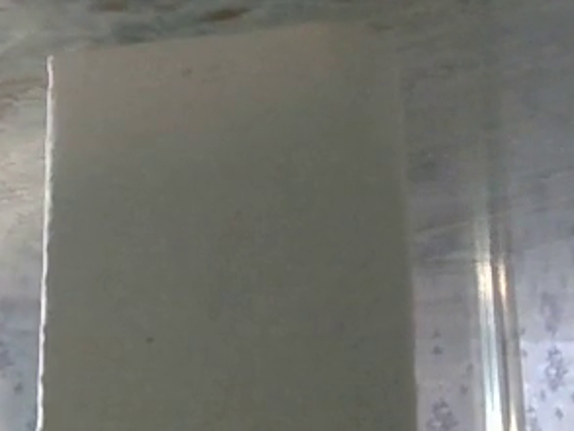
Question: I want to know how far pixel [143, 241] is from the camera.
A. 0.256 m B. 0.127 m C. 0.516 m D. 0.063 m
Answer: D

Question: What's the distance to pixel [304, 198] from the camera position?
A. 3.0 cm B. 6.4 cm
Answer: B

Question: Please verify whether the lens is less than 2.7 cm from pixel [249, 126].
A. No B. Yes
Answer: A

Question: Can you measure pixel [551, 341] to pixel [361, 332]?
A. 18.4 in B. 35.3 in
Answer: B

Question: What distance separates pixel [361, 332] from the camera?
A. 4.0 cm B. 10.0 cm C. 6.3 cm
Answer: C

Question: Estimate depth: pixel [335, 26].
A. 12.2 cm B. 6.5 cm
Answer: B

